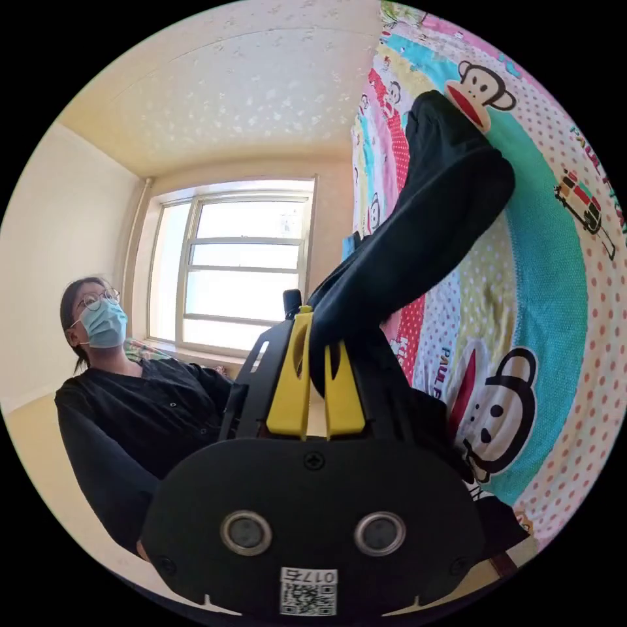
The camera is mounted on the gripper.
depth reading for the surface at x=253, y=195	5.6ft
distance between the surface at x=284, y=281 and the surface at x=253, y=195	3.6ft
sensor-to-surface at x=230, y=200 distance	5.7ft
true distance the surface at x=285, y=275 to the surface at x=279, y=250	0.9ft
